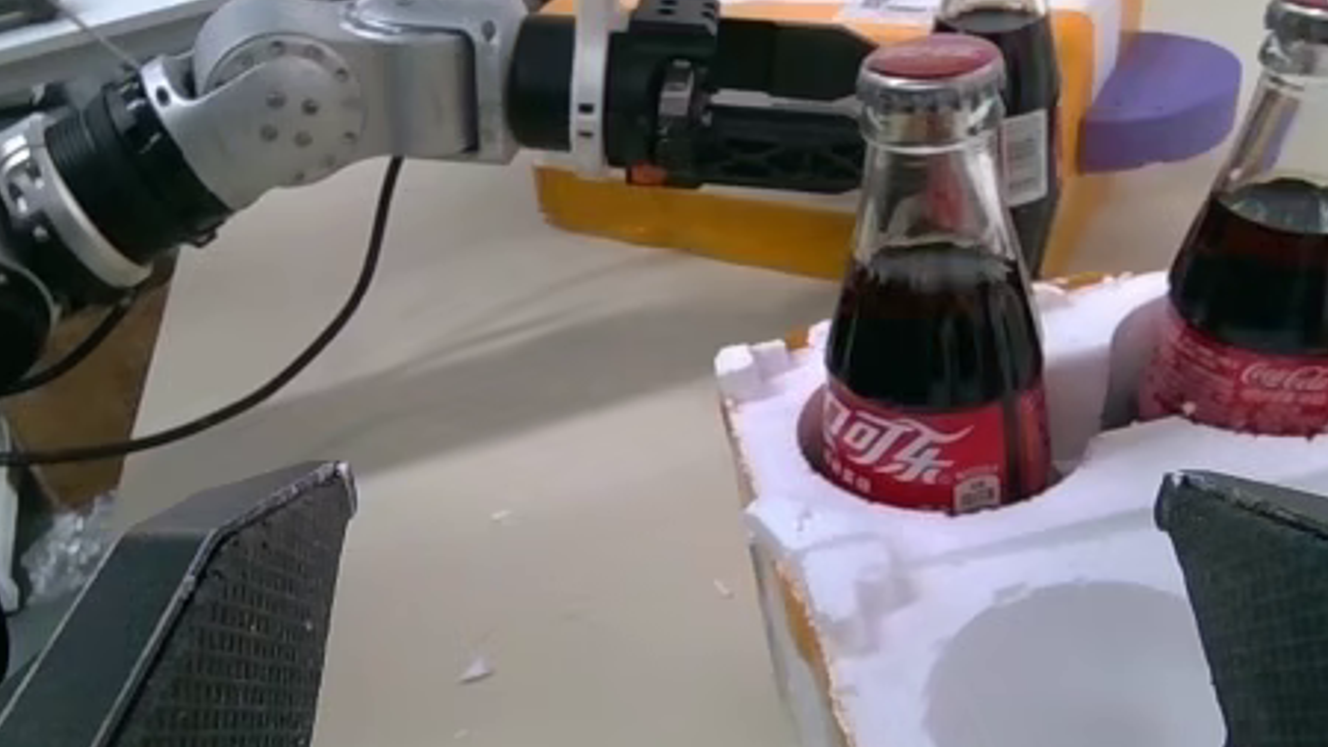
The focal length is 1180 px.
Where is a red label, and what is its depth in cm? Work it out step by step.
Pixel: (886, 453)
Edges: (825, 445), (1046, 451)
Span in the image = √((1046 - 825)² + (451 - 445)²) = 221 px
True span ≈ 4.7 cm
Depth = focal length × true span / span in the image = 1180 × 4.7 / 221 = 25.1 cm
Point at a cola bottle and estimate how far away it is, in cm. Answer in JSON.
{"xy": [1288, 287], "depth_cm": 24.5}
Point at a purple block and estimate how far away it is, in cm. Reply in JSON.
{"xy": [1170, 98], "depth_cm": 48.8}
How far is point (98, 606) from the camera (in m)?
0.070
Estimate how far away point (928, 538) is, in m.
0.242
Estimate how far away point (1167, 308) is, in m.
0.269
